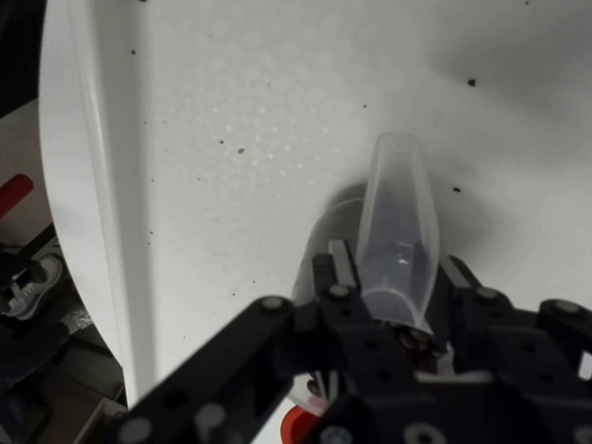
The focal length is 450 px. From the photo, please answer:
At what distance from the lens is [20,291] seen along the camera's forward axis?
0.368m

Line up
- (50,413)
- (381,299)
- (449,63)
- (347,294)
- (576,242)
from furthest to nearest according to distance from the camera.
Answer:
(50,413), (576,242), (449,63), (381,299), (347,294)

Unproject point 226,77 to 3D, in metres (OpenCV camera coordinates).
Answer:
(-0.034, -0.071, 0.223)

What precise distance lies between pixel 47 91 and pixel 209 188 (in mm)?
111

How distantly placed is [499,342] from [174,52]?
196 mm

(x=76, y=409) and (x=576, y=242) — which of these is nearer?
(x=576, y=242)

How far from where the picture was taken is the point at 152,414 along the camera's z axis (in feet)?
0.272

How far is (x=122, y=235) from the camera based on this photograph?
0.979 feet

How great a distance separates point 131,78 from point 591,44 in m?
0.208

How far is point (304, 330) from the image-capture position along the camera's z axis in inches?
4.65

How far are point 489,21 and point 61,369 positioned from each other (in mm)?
2656

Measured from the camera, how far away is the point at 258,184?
0.257m

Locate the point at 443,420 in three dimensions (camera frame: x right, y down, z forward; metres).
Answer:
(0.024, 0.033, 0.075)

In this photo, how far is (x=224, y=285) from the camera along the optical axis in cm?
32.4

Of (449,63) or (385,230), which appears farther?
(449,63)

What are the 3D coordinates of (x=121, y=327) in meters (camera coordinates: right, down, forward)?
(-0.138, 0.084, 0.361)

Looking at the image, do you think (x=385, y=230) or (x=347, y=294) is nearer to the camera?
(x=347, y=294)

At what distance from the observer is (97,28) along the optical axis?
0.212 meters

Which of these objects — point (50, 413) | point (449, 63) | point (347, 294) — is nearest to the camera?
point (347, 294)

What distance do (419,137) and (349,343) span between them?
138mm

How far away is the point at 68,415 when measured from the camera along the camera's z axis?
2.226 metres

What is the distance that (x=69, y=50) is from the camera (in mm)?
245

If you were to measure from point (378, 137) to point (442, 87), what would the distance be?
35mm
